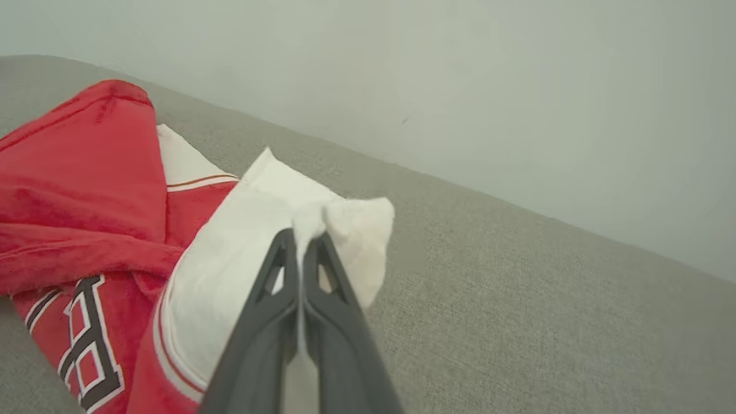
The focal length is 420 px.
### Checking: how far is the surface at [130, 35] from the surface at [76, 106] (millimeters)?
462 millimeters.

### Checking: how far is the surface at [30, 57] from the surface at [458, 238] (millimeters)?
641 millimeters.

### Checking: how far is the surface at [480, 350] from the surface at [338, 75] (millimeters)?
474 millimeters.

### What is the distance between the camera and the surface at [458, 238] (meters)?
0.343 meters.

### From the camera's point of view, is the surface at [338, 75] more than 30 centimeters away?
Yes.

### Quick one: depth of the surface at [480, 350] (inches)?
9.6 inches.

